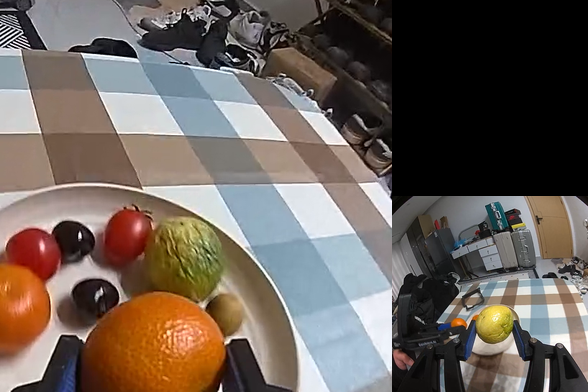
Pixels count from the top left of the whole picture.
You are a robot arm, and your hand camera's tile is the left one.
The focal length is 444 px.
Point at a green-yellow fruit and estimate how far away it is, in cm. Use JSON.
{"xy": [185, 259], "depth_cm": 27.7}
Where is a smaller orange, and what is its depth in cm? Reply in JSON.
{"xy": [10, 306], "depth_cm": 22.4}
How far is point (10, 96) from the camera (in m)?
0.41
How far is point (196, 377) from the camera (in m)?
0.11
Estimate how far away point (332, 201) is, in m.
0.47
